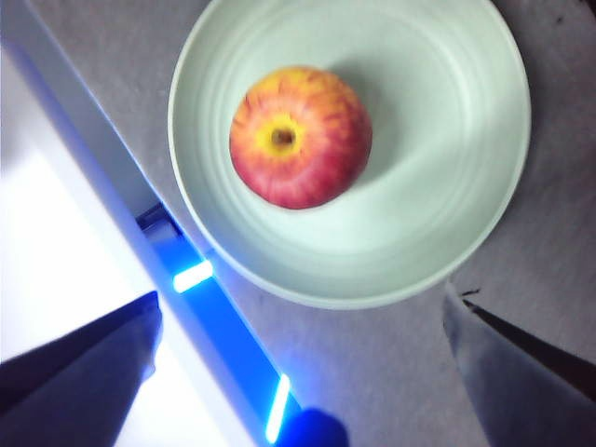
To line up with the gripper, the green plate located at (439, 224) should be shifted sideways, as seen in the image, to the left.
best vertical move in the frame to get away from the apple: down
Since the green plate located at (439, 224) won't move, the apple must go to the right in the image to meet it.
